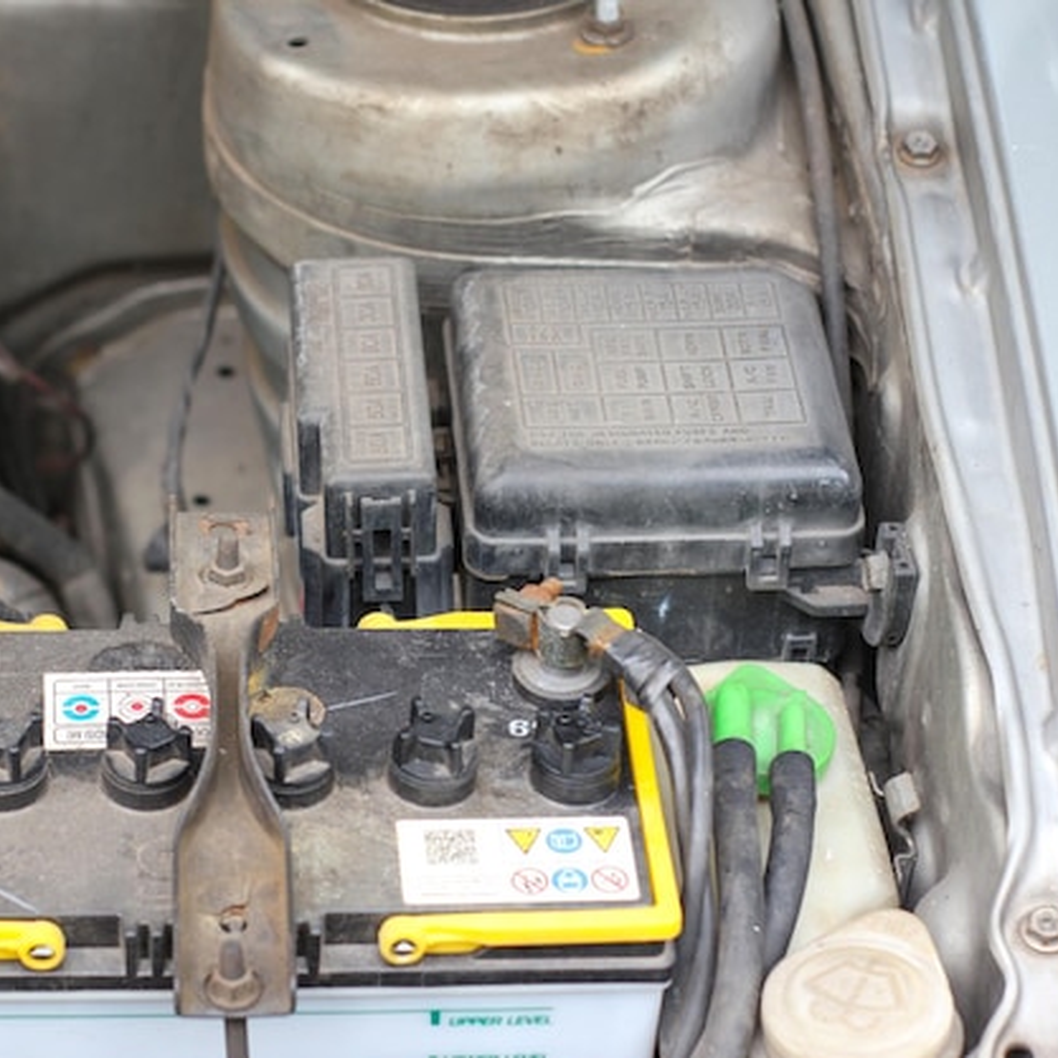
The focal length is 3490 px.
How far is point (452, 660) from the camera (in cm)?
94.2
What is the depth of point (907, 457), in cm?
101.4
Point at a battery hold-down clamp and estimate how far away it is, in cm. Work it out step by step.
Pixel: (227, 785)
Endpoints: (222, 516), (237, 1023)
Size in the image = sqrt((237 - 222)**2 + (1023 - 516)**2) = 507 px
Real size ~ 12.6 cm
Depth = focal length * real size / size in the image = 3490 * 12.6 / 507 = 86.7 cm
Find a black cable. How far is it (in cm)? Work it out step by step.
Pixel: (181, 419)
Endpoints: (153, 569), (219, 249)
Size in the image = sqrt((219 - 153)**2 + (569 - 249)**2) = 327 px
Real size ~ 11.4 cm
Depth = focal length * real size / size in the image = 3490 * 11.4 / 327 = 121.7 cm
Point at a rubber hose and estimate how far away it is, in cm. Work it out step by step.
Pixel: (787, 848)
Endpoints: (770, 970), (797, 752)
Size in the image = sqrt((797 - 770)**2 + (970 - 752)**2) = 220 px
Real size ~ 5.8 cm
Depth = focal length * real size / size in the image = 3490 * 5.8 / 220 = 92.0 cm
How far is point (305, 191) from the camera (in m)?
1.09
